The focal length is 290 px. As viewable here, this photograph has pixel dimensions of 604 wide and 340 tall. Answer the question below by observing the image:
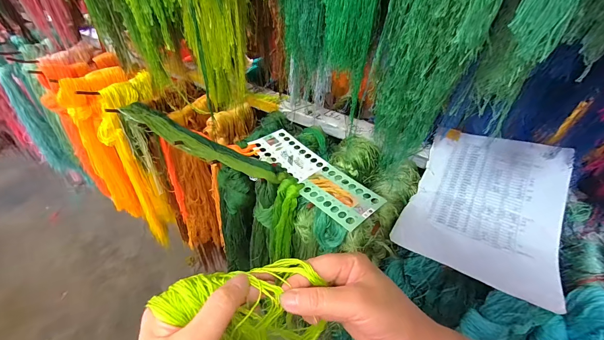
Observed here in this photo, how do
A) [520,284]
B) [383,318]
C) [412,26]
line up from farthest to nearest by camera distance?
1. [520,284]
2. [412,26]
3. [383,318]

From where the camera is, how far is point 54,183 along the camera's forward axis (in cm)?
163.8

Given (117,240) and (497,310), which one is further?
(117,240)

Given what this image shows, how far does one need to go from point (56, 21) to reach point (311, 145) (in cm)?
82.9

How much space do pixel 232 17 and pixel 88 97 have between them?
0.507 metres

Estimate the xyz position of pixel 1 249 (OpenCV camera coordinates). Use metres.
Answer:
(-1.411, 0.373, 1.353)

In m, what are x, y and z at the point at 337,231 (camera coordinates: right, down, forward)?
(0.060, 0.104, 0.490)

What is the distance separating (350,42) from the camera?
1.184 feet

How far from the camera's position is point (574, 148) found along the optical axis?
45.8 cm

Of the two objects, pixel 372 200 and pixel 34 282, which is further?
pixel 34 282

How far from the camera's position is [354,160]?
566 mm

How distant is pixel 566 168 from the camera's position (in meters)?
0.475

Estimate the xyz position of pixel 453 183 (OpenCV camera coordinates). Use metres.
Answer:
(0.269, 0.025, 0.513)

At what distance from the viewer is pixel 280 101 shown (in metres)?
0.664

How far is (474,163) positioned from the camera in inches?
20.73

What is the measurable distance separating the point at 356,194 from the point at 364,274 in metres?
0.228

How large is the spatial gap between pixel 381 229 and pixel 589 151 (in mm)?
333

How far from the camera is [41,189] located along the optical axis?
159.3cm

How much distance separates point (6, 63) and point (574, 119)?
4.660 feet

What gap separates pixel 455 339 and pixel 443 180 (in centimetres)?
33.0

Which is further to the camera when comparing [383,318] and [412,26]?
[412,26]

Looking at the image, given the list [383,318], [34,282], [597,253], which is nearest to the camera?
[383,318]

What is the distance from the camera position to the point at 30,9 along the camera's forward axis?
2.561 ft
